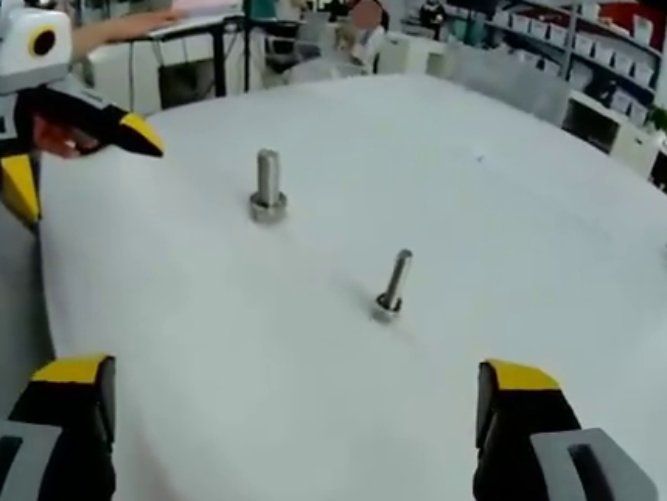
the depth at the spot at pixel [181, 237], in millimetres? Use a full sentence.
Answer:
The distance from the camera to the spot at pixel [181, 237] is 279 millimetres.
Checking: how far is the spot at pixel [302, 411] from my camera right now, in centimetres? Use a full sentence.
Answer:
The spot at pixel [302, 411] has a depth from the camera of 17.8 centimetres.
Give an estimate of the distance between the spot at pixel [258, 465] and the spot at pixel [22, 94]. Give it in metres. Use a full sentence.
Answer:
A straight line from the spot at pixel [258, 465] to the spot at pixel [22, 94] would be 0.328 metres long.
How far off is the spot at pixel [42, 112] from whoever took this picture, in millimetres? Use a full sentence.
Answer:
The distance between the lens and the spot at pixel [42, 112] is 184 millimetres.
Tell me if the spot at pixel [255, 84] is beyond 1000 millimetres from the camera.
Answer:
Yes
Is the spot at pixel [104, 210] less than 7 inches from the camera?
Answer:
No
